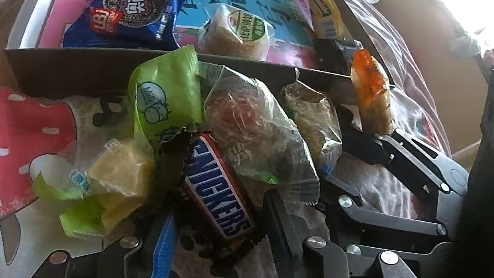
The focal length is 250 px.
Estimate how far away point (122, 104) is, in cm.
11.8
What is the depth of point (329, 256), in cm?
6.7
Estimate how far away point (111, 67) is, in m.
0.103
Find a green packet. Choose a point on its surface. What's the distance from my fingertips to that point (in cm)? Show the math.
Where the fingertips would meet: at (226, 196), depth ≈ 13.1 cm
Green packet: at (164, 88), depth ≈ 10.1 cm
Ahead = object depth - fingertip depth = 10.1 - 13.1 = -3.0 cm
Right of the fingertips ≈ -2.6 cm
Down from the fingertips ≈ -5.3 cm
Distance = √(ahead² + right² + down²) = √((-3.0)² + (-2.6)² + (-5.3)²) = 6.6 cm
